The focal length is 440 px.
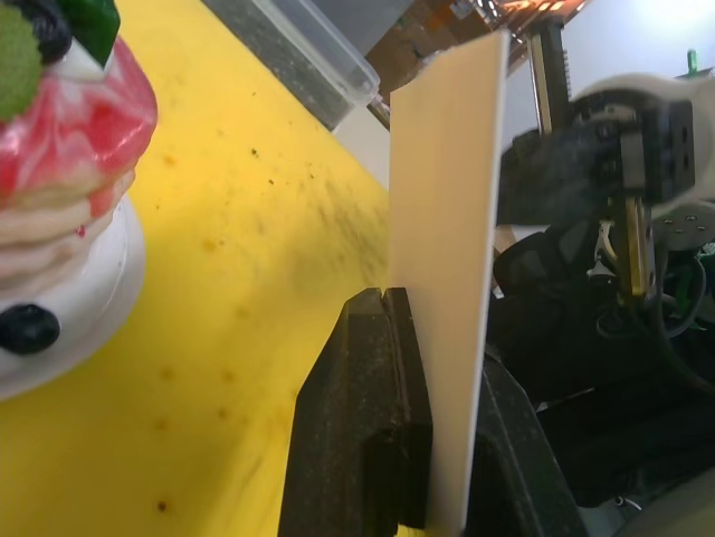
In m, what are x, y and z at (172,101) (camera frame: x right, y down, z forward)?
(-0.108, -0.093, 0.250)

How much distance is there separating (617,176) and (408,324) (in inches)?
5.13

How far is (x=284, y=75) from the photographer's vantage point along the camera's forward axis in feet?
1.32

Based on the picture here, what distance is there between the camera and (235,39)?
0.38m

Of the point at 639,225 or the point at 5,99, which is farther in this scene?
the point at 639,225

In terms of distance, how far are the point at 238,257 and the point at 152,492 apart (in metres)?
0.11

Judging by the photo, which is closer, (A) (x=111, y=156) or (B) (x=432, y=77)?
(B) (x=432, y=77)

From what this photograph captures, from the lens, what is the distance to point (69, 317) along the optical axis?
0.13 metres

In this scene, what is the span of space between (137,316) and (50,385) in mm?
38

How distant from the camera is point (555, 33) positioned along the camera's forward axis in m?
0.17

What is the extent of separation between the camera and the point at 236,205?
23.7cm

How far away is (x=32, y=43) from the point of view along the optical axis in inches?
3.19

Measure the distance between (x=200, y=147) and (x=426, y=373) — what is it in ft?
0.73

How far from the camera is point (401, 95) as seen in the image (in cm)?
8.7

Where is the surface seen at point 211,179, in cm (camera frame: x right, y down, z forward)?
(-8.0, -4.5, 23.4)

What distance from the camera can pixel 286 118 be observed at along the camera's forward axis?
0.36 m

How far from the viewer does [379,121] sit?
62.2 centimetres

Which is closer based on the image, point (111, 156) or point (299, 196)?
point (111, 156)

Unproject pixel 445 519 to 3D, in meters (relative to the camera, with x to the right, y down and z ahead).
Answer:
(0.011, 0.034, 0.059)

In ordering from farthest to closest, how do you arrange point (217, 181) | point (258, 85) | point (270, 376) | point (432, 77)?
point (258, 85), point (217, 181), point (270, 376), point (432, 77)

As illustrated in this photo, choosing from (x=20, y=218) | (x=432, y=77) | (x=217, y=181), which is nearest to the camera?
(x=432, y=77)

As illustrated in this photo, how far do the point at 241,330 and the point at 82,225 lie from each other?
0.271 feet
